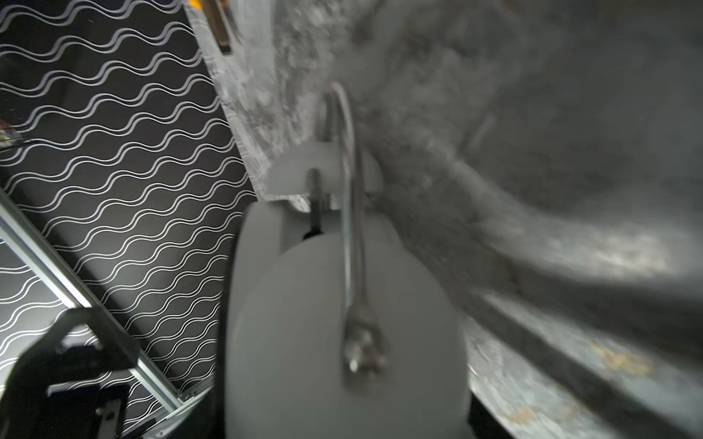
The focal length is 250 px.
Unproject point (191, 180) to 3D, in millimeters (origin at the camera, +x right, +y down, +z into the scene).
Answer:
(-334, -71, 551)

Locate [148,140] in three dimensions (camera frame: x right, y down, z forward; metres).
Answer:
(-0.388, -0.140, 0.496)

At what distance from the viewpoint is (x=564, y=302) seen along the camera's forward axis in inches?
2.47

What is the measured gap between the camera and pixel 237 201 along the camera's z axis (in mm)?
610

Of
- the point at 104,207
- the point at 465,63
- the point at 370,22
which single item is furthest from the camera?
the point at 104,207

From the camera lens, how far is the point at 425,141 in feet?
0.267

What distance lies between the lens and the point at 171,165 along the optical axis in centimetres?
52.6

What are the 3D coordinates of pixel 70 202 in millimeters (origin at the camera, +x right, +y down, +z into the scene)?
(-512, -21, 463)

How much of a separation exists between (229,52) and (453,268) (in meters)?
0.243

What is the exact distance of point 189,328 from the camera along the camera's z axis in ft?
2.118

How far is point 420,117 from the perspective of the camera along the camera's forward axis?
8.0cm

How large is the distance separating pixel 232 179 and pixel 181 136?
5.05 inches

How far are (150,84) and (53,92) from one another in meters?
0.141

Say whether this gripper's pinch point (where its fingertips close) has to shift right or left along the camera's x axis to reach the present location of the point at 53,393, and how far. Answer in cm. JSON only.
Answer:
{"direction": "left", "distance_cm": 19.9}

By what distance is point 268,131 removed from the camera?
0.828 ft

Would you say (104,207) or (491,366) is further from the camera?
(104,207)

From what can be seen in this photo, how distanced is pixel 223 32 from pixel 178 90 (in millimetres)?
381

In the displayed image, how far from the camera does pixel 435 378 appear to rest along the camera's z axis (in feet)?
0.198

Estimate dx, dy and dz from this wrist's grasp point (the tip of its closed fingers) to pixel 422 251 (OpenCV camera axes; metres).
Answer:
(0.034, -0.036, 0.010)

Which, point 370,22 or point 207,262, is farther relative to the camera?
point 207,262

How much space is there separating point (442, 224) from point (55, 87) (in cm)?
65.1

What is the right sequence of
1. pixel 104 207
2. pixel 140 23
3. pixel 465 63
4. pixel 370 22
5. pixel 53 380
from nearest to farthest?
pixel 465 63 < pixel 370 22 < pixel 53 380 < pixel 140 23 < pixel 104 207

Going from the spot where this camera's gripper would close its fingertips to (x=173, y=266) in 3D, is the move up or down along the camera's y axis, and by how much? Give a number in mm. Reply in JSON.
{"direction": "down", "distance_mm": 63}

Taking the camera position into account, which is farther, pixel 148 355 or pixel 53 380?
pixel 148 355

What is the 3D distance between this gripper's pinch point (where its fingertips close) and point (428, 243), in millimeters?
53

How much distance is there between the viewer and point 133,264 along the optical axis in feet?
1.776
